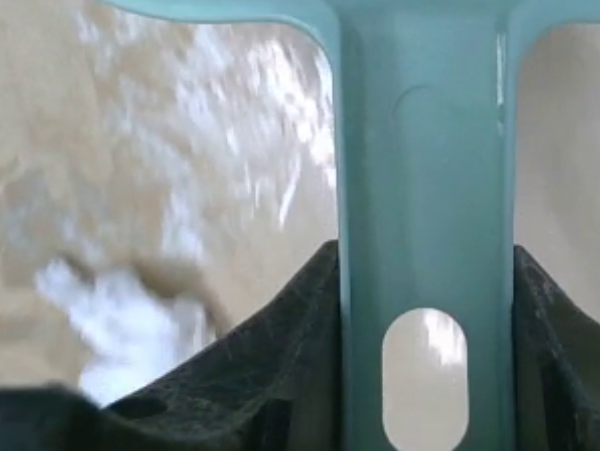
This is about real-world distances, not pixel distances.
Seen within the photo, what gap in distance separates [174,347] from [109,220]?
0.047 m

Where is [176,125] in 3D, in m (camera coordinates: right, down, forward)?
(-0.037, -0.031, 0.252)

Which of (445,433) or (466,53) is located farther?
(445,433)

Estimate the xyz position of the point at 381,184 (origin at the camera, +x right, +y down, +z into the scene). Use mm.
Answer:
(12, -6, 117)

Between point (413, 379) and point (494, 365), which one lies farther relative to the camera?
point (413, 379)

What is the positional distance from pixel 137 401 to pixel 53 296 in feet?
0.696

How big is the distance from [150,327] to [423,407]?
91mm

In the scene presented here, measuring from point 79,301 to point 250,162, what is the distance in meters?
0.072

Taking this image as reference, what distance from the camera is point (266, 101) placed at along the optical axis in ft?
0.795

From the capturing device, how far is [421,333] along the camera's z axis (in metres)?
0.256

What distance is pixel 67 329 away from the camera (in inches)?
11.35

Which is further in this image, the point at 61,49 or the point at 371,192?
the point at 61,49

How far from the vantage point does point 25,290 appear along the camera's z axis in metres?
0.287

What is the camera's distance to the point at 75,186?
0.268m

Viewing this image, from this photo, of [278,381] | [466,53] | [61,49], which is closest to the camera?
[278,381]

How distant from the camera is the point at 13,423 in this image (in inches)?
1.57

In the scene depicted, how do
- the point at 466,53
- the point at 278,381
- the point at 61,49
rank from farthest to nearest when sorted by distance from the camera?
the point at 61,49 → the point at 466,53 → the point at 278,381

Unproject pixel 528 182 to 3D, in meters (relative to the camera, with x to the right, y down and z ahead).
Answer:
(0.068, -0.013, 0.230)

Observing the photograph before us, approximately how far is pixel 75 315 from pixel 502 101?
0.191 m

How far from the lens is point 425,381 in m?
0.261

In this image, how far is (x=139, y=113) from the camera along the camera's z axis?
0.834 ft

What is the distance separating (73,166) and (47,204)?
0.017 meters

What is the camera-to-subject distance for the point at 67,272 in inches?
11.00
